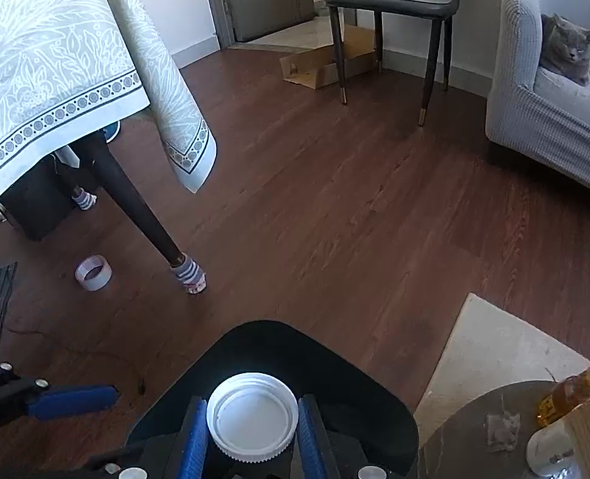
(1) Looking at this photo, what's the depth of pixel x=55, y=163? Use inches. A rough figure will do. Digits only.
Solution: 34
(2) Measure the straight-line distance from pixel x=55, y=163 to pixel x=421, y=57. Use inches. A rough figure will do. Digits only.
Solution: 57
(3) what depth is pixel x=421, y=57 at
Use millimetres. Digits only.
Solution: 1433
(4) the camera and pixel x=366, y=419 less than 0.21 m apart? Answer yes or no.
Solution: no
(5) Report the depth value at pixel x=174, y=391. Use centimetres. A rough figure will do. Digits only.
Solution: 31
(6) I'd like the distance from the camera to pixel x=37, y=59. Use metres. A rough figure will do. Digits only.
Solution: 0.29
